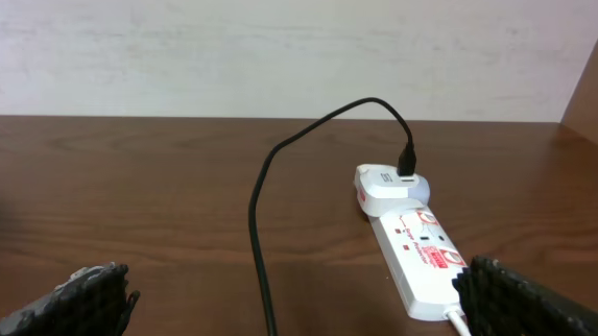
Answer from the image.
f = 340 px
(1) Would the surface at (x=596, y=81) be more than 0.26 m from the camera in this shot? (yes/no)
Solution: yes
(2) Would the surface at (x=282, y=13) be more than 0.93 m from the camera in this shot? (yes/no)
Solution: no
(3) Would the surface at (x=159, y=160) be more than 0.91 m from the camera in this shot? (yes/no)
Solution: no
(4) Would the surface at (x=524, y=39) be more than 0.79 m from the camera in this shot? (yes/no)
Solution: no
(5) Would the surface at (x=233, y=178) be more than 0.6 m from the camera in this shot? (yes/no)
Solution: no
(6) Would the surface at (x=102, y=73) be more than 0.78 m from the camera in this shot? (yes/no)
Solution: no
